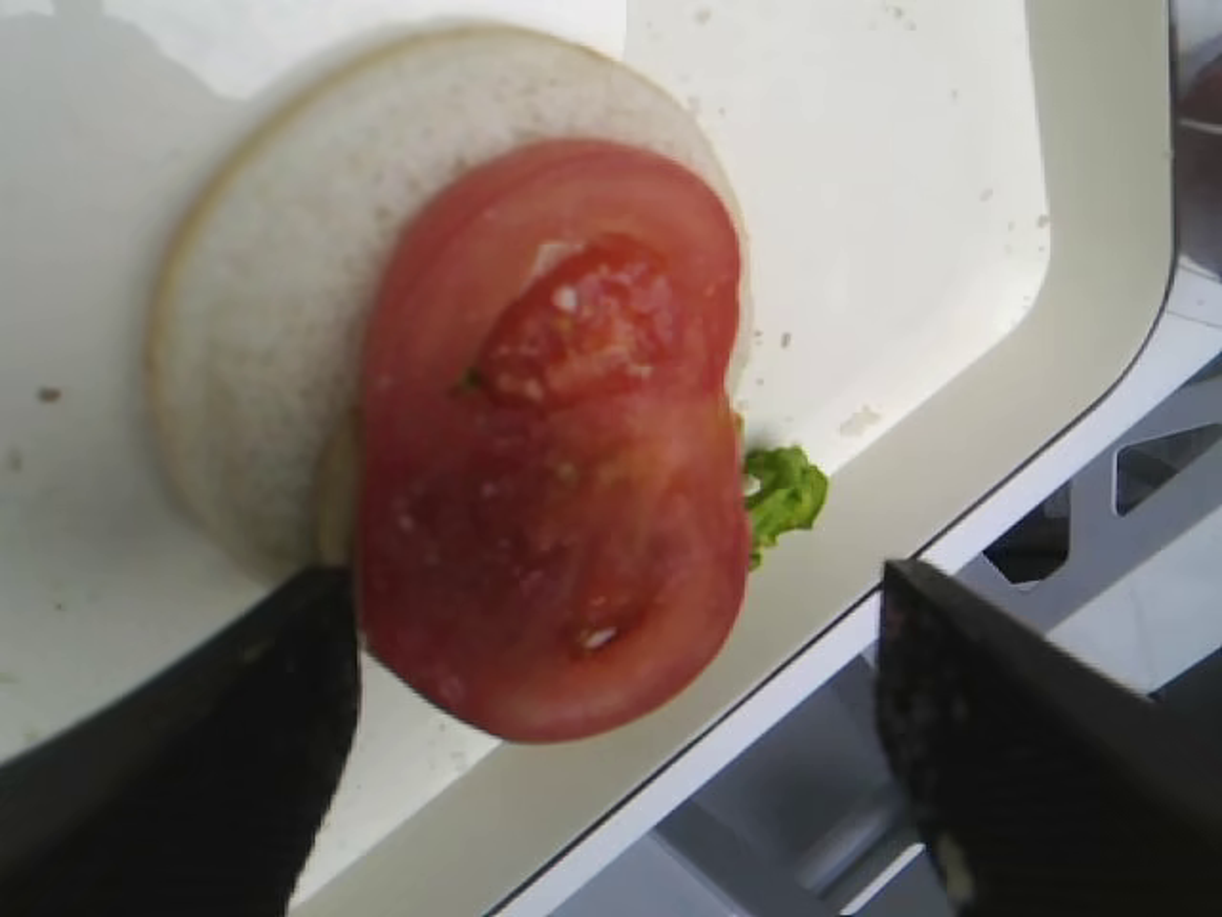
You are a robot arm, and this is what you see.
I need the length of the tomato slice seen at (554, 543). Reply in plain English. Around 9.0 centimetres, longest side.
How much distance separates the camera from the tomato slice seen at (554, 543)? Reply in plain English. The tomato slice seen at (554, 543) sits about 14.0 centimetres away.
